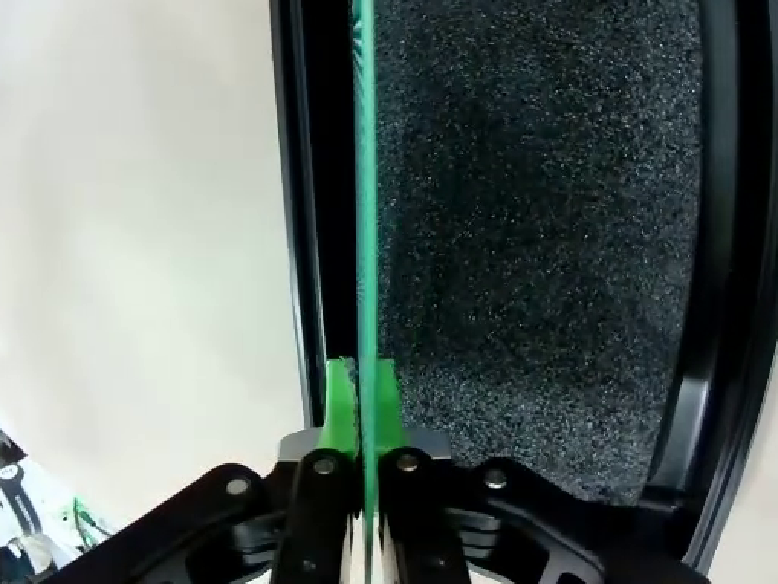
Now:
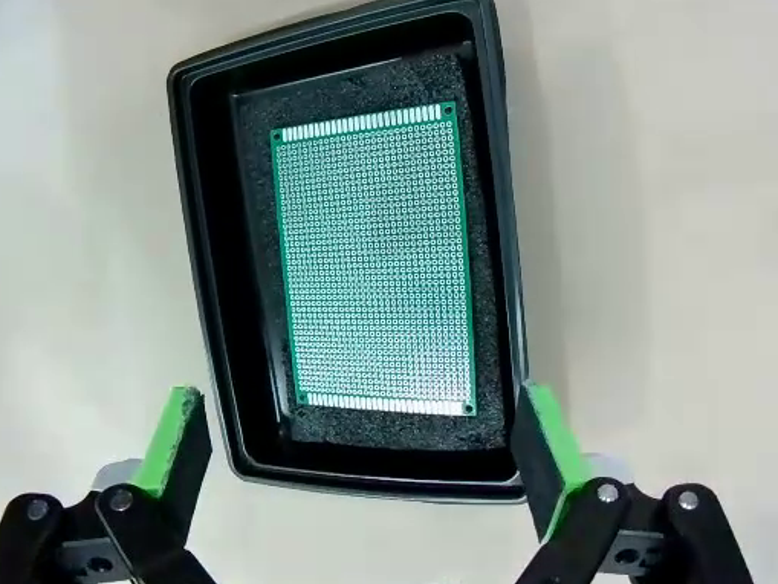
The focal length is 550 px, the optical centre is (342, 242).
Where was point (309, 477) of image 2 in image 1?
hidden
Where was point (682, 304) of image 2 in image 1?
out of view
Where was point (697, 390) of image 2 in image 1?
out of view
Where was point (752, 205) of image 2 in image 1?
out of view
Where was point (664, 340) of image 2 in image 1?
out of view
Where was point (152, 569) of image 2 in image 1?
on the gripper
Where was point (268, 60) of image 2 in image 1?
out of view
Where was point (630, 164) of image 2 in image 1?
out of view
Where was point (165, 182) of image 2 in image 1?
[259, 82]
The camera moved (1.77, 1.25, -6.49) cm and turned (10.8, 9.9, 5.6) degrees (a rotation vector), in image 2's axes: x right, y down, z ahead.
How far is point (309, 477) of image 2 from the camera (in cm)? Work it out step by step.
Same point in image 1: hidden, so can't triangulate
Depth: about 22.6 cm
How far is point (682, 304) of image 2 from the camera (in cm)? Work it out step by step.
Same point in image 1: out of view, so can't triangulate
Depth: about 18.3 cm
